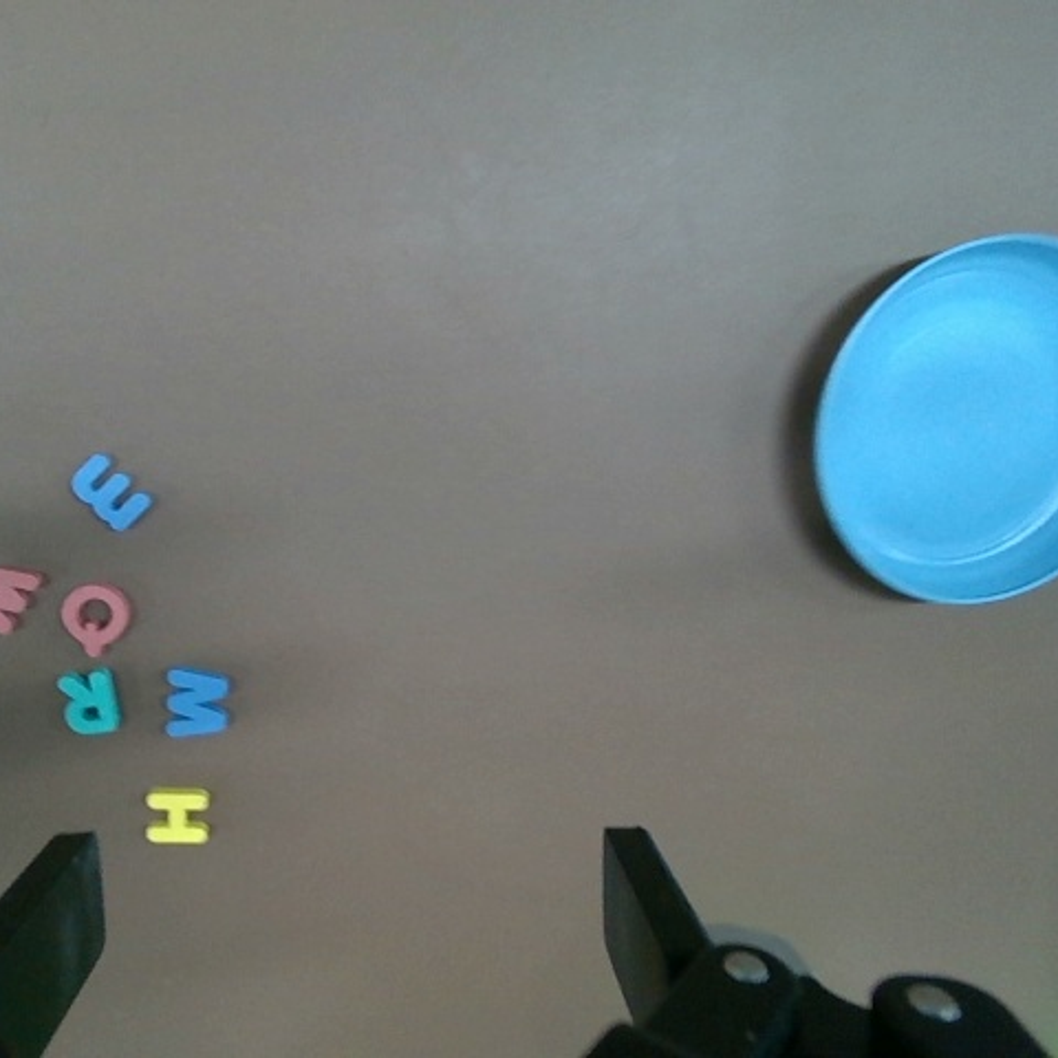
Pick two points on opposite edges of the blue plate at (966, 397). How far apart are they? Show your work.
Actual span ≈ 19.3 cm
Edge pixels: (963, 245), (963, 602)
Span in the image = 602 − 245 = 357 px
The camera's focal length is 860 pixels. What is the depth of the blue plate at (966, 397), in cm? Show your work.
Distance from the camera = focal length × actual span / span in the image = 860 × 19.3 / 357 = 46.5 cm
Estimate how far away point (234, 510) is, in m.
0.445
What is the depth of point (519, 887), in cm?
50.9
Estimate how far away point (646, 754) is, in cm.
49.9
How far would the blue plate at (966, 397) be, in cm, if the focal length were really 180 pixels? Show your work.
Distance from the camera = focal length × actual span / span in the image = 180 × 19.3 / 357 = 9.7 cm
